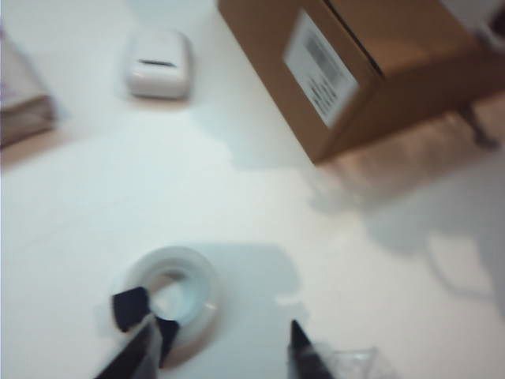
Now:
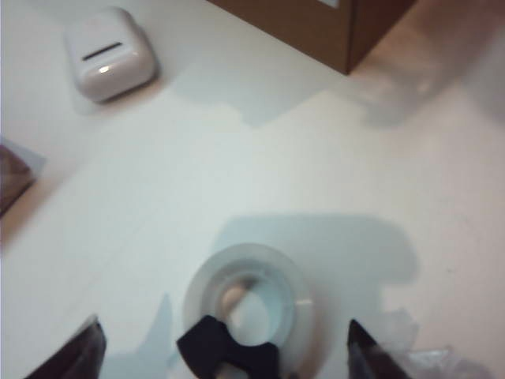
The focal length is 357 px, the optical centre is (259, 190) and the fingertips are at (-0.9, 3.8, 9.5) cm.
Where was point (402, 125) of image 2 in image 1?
[331, 217]
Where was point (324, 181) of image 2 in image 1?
[265, 229]
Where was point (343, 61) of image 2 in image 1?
[316, 157]
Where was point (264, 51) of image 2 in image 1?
[270, 121]
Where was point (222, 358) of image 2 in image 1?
[138, 320]
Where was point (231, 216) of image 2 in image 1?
[188, 227]
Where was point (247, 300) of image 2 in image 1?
[171, 287]
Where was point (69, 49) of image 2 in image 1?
[131, 47]
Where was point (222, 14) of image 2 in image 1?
[256, 81]
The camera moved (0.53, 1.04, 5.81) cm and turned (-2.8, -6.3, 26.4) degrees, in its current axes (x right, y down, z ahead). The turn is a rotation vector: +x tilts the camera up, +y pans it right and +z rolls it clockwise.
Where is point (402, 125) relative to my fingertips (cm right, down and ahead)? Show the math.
Match in image 1: (331, 217)
Lens distortion: small
Corrected for the turn = (331, 217) rotated by (2.8, 6.3, -26.4) degrees = (372, 156)
Disparity in y = 156 − 125 = 31 px
Pixels from centre = 156 − 190 = -34 px
Depth = (focal length × move down − pixels from centre × move ahead) / disparity = (357 × 1.04 − (-34) × 5.81) / 31 = (371.28 − (-197.54)) / 31 = 568.82 / 31 = 18.3 cm
Right of the camera = (x − centre x) × depth / focal length = (402 − 259) × 18.3 / 357 = 7.3 cm
Down from the camera = (y − centre y) × depth / focal length = (125 − 190) × 18.3 / 357 = -3.3 cm
From the fingertips = (right, down, depth) − fingertips = (7.3, -3.3, 18.3) − (-0.9, 3.8, 9.5) = (8.2, -7.1, 8.8) cm
Between the fingers? no
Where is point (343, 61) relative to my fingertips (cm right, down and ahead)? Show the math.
Match in image 1: (316, 157)
Lens distortion: small
Corrected for the turn = (316, 157) rotated by (2.8, 6.3, -26.4) degrees = (331, 107)
Disparity in y = 107 − 61 = 46 px
Pixels from centre = 107 − 190 = -83 px
Depth = (focal length × move down − pixels from centre × move ahead) / disparity = (357 × 1.04 − (-83) × 5.81) / 46 = (371.28 − (-482.23)) / 46 = 853.51 / 46 = 18.6 cm
Right of the camera = (x − centre x) × depth / focal length = (343 − 259) × 18.6 / 357 = 4.4 cm
Down from the camera = (y − centre y) × depth / focal length = (61 − 190) × 18.6 / 357 = -6.7 cm
From the fingertips = (right, down, depth) − fingertips = (4.4, -6.7, 18.6) − (-0.9, 3.8, 9.5) = (5.3, -10.5, 9.1) cm
Between the fingers? no
